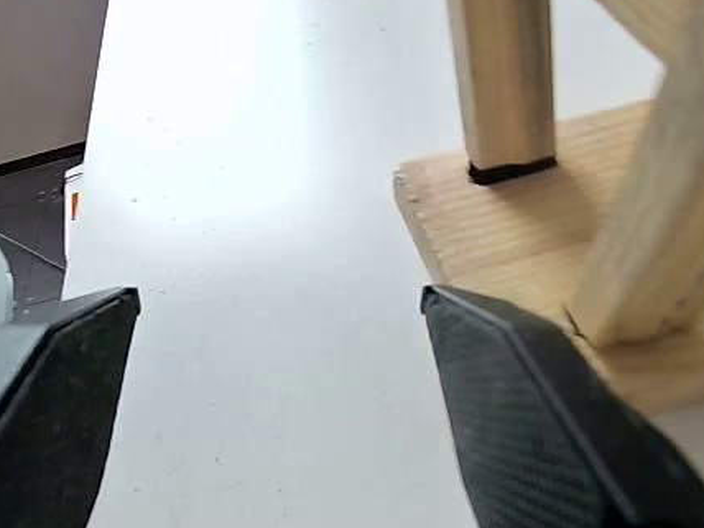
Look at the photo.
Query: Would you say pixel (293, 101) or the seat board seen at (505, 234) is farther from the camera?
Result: I think pixel (293, 101).
